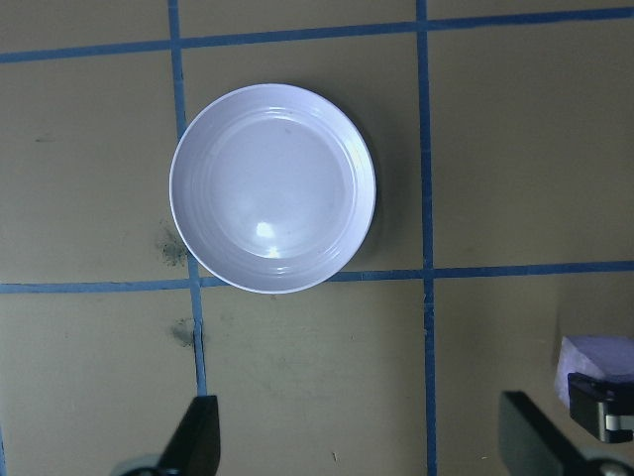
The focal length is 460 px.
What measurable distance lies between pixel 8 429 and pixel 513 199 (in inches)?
23.66

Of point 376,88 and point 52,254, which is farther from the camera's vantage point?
point 52,254

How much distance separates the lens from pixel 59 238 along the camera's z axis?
1.582 feet

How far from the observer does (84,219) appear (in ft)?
1.57

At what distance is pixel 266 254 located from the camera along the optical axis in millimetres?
466

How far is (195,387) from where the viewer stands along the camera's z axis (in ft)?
1.61

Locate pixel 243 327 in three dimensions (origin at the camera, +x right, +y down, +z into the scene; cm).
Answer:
(-8.3, 9.7, 48.0)

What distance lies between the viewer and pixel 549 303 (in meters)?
0.46

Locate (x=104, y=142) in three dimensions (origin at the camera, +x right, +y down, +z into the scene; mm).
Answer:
(-223, -95, 468)

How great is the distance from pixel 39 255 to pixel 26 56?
205mm

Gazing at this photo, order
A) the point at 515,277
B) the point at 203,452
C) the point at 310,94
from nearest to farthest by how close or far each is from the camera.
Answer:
the point at 203,452
the point at 310,94
the point at 515,277

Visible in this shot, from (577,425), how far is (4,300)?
0.62 metres

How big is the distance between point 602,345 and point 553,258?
0.299 feet

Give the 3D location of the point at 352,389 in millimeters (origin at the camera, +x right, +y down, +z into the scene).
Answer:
(31, 161, 479)

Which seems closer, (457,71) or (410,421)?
(457,71)

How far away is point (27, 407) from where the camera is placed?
0.51 metres

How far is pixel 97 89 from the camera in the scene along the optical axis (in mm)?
462

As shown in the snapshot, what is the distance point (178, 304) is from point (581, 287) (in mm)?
409

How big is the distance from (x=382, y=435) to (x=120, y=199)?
0.37 meters

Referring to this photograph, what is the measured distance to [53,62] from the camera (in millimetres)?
463

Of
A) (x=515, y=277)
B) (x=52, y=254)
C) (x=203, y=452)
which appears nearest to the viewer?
(x=203, y=452)

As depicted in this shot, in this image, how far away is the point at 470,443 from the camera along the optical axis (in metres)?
0.48

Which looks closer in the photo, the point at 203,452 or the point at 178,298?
the point at 203,452
